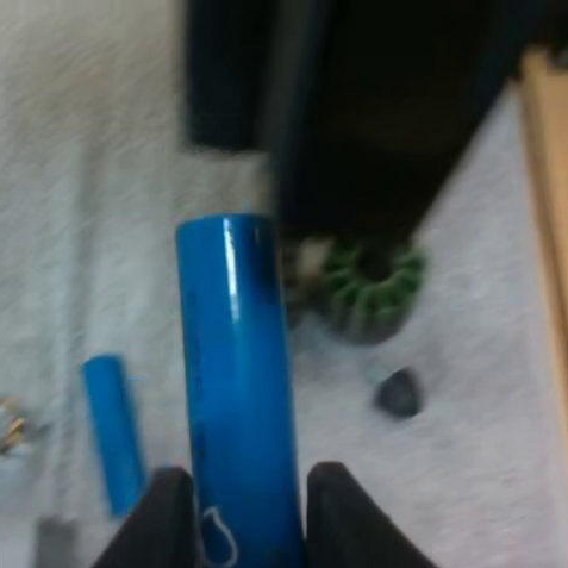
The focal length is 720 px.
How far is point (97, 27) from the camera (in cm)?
38.9
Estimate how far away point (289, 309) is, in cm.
29.5
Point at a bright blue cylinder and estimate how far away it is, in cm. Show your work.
Location: (235, 380)
Edges: (187, 398), (291, 390)
Apparent span = √((291 - 187)² + (398 - 390)²) = 104 px
Physical span ≈ 1.4 cm
Depth = focal length · physical span / apparent span = 720 · 1.4 / 104 = 9.7 cm
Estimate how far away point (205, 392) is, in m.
0.099
